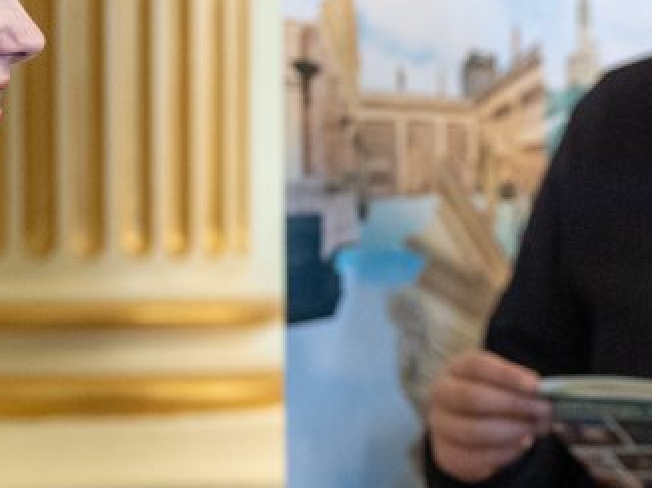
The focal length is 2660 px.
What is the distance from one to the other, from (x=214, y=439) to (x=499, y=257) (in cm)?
55

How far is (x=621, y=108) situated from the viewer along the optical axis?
112 inches

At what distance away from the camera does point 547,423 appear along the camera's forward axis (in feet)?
9.25

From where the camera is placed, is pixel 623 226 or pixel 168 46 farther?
pixel 168 46

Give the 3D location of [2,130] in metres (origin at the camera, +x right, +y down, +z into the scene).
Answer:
(-0.39, -0.14, 3.42)

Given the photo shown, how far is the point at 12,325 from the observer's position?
3413mm

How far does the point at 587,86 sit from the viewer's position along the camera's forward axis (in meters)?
3.05

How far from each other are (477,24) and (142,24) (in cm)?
56

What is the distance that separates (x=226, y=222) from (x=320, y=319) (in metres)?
0.49

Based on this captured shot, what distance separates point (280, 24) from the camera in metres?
3.28

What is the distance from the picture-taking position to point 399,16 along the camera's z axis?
298 cm

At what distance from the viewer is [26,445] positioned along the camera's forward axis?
3.42 meters

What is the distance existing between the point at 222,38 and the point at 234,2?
1.9 inches

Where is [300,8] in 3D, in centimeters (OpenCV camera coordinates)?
(-3, -26, 293)

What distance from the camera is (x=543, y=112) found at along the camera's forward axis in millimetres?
3064

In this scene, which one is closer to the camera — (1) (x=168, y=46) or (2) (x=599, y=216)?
(2) (x=599, y=216)

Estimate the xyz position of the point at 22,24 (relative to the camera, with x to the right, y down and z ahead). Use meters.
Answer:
(-0.18, -0.13, 1.66)

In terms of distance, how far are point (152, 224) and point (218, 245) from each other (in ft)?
0.28

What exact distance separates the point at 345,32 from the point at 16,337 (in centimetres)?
72

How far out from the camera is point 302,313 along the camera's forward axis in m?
3.00
